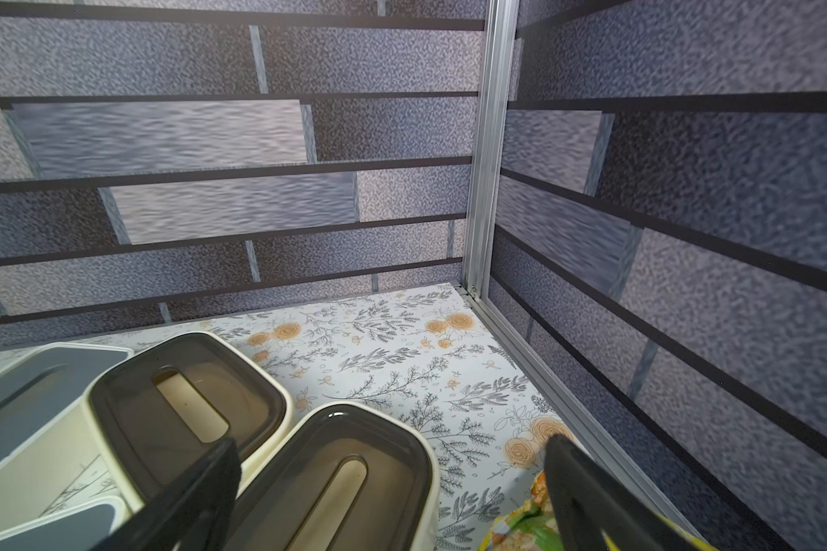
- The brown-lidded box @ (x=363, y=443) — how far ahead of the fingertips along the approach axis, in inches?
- 3.7 in
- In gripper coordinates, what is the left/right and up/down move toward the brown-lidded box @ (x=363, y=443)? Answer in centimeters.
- 2.0 cm left, 12.1 cm down
